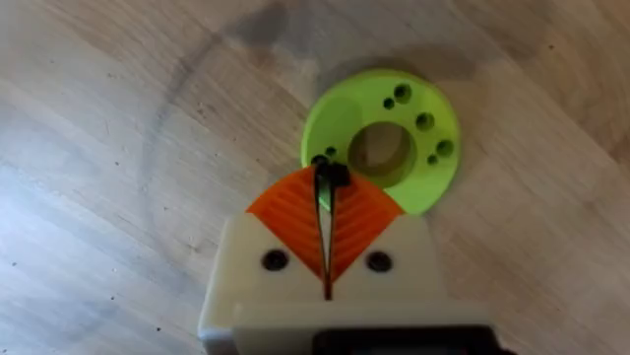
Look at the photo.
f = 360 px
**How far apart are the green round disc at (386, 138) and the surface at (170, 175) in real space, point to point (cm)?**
13.1 cm

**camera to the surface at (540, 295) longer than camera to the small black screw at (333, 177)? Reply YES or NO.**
YES

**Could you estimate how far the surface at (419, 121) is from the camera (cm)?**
20.3 cm

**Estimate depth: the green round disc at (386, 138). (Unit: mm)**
212 mm

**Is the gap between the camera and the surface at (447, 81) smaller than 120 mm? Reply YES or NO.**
NO

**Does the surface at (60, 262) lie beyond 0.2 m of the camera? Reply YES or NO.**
YES

